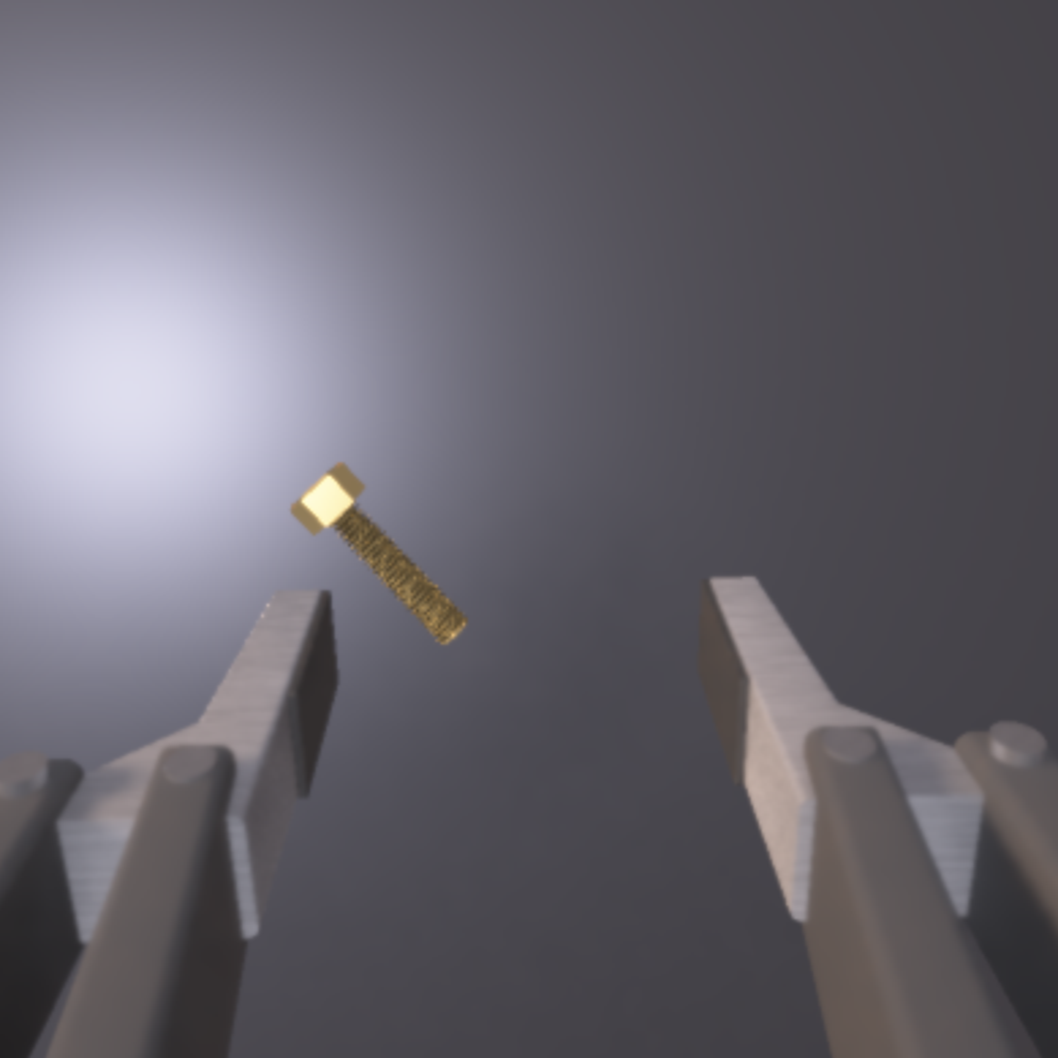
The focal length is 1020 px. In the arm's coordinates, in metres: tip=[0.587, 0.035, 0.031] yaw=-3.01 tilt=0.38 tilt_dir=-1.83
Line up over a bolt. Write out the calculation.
Bolt: at (376, 550)
Where the gripper would land: (483, 592)
Gap right in the picture: about -0.017 m
Gap up in the picture: about 0.008 m
Picture right, in the arm's axes = (cos(yaw), sin(yaw)) = (cos(-3.01), sin(-3.01)) = (-0.991, -0.131)
Picture up, in the arm's axes = (-sin(yaw), cos(yaw)) = (0.131, -0.991)
Move = gap right * picture right + gap up * picture up = -0.017 * (-0.991, -0.131) + 0.008 * (0.131, -0.991) = (0.018, -0.006) m
New position = tip + move = (0.587, 0.035) + (0.018, -0.006) = (0.605, 0.029) m
Distance to move = sqrt(0.018^2 + (-0.006)^2) = 0.019 m
Already lined up (within 0.02 m)? 0.019 < 0.02, so yes
